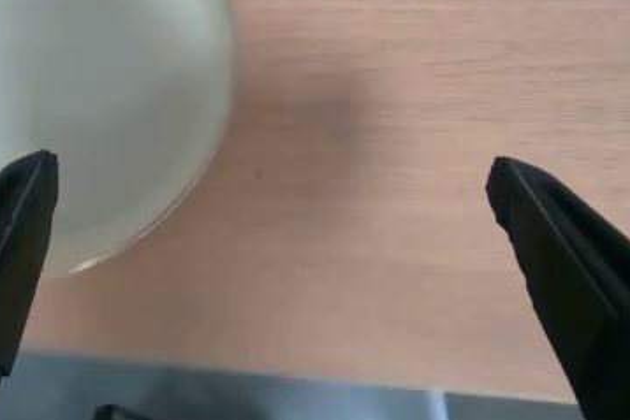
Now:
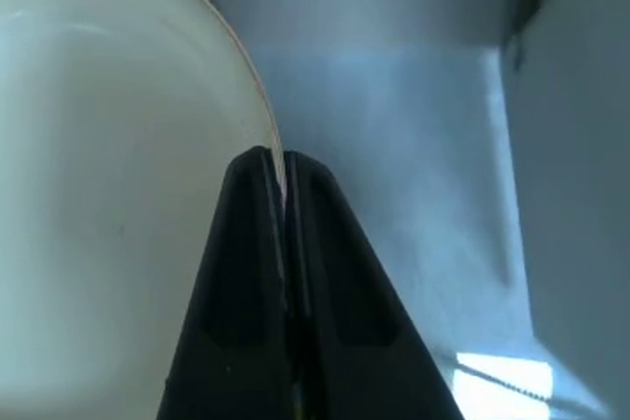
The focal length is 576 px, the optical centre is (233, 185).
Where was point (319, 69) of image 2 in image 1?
hidden
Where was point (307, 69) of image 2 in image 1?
hidden
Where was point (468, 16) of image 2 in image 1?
hidden
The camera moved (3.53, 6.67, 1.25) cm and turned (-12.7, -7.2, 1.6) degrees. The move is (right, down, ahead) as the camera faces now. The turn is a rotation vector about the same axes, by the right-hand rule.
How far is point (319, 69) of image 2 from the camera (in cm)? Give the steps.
Match in image 1: hidden, so can't triangulate
Depth ≈ 98.1 cm
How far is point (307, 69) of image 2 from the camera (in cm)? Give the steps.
Match in image 1: hidden, so can't triangulate
Depth ≈ 98.6 cm
